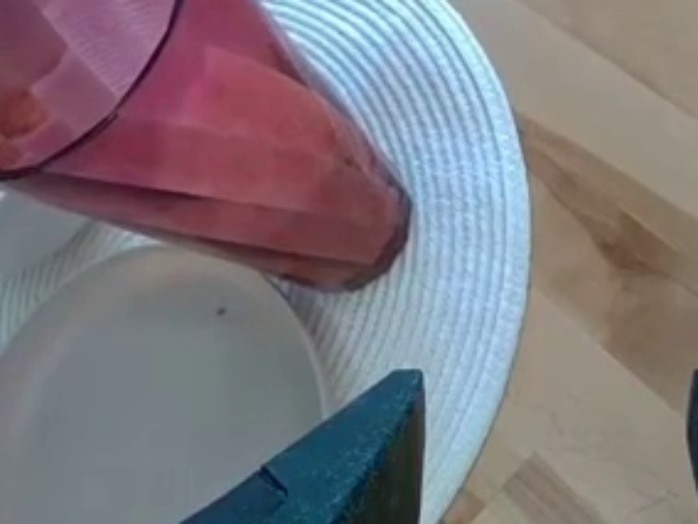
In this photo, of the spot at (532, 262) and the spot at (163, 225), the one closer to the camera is the spot at (163, 225).
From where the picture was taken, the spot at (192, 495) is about 345 mm away.
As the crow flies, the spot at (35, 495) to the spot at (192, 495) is 84 mm.
